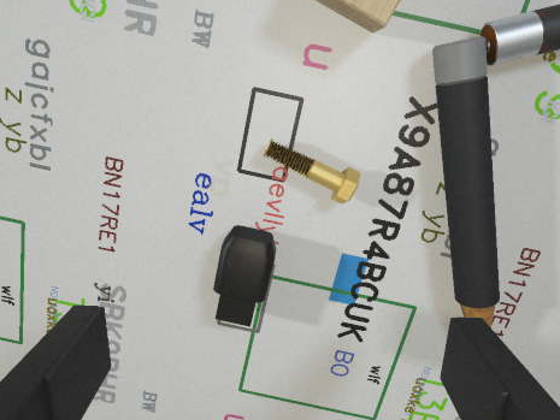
**Is it pixel (77,297) or the battery at (532,33) that's farther from the camera? Tell me briefly.**
Pixel (77,297).

**How far does the bolt at (317,171) lie from the point of view of this shot? Tell me briefly.**
The depth is 15.8 centimetres.

**I want to know how far the plug at (243,273) is from the camera. Tell me briefly.**
About 16.5 centimetres from the camera.

**Please report the distance between the lens and pixel (254,46). Tell me briefly.**
That's 15.5 centimetres.

**What is the distance between the marker at (469,173) and the plug at (243,273), measured point to point? Tell me briefly.**
Somewhere around 9.1 centimetres.

**If I'm looking through this camera, how far away is the marker at (469,173)? Tell me briefly.**
Its depth is about 15.0 centimetres.

